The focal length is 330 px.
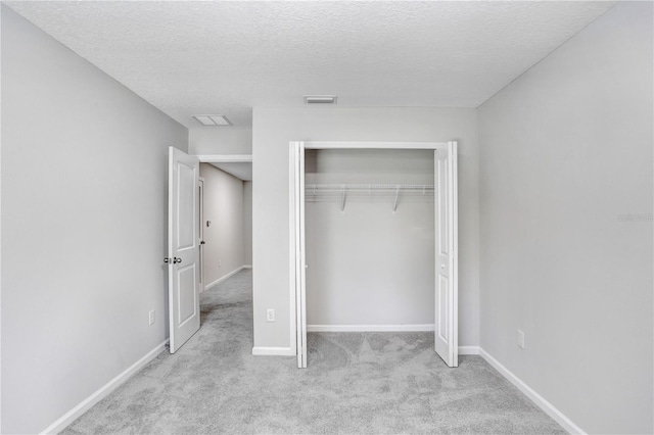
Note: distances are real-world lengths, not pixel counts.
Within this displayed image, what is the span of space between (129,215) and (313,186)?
5.67ft

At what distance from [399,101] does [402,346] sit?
92.4 inches

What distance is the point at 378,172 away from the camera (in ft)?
11.8

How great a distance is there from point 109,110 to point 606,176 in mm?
3265

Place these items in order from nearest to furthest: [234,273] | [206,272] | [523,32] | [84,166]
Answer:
[523,32]
[84,166]
[206,272]
[234,273]

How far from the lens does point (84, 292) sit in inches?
86.5

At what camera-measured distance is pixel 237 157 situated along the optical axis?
3770 millimetres

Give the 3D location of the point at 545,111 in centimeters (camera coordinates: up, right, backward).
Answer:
(71, 145, -217)

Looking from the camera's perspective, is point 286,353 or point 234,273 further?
point 234,273

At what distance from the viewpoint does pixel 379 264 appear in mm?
3633

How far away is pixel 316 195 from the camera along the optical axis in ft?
11.8

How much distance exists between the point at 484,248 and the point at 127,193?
3144mm

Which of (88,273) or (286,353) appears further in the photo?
(286,353)

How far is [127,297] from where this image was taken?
2.66 meters

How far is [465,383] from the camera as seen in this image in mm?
2518

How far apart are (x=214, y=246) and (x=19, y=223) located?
15.6ft

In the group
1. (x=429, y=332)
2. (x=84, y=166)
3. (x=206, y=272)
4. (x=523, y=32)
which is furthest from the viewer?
(x=206, y=272)

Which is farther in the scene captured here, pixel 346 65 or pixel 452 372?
pixel 452 372

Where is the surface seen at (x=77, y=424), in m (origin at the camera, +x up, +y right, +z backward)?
(-1.30, -1.57, -2.05)

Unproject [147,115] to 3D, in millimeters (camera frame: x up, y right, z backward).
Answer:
(933, -1646, -2986)

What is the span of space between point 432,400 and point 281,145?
7.98 feet

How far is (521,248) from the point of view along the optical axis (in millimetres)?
2432

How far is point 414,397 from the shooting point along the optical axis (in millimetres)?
2326
